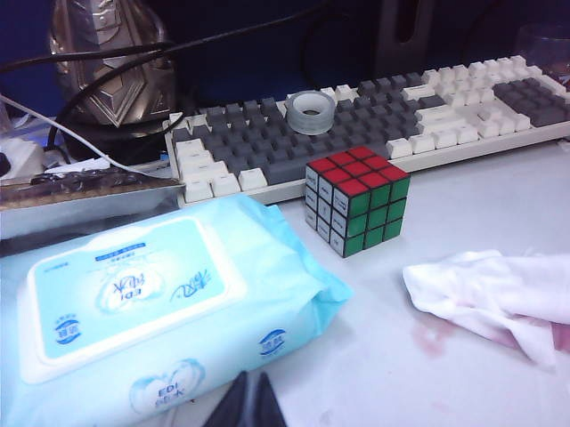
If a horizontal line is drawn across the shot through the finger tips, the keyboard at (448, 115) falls above it.
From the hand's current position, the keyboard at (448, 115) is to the right.
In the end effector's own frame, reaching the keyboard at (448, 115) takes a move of 0.165m to the right, 0.033m down and 0.350m forward.
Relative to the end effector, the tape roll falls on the right.
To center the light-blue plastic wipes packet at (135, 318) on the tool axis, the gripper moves 0.069m to the left and 0.062m down.
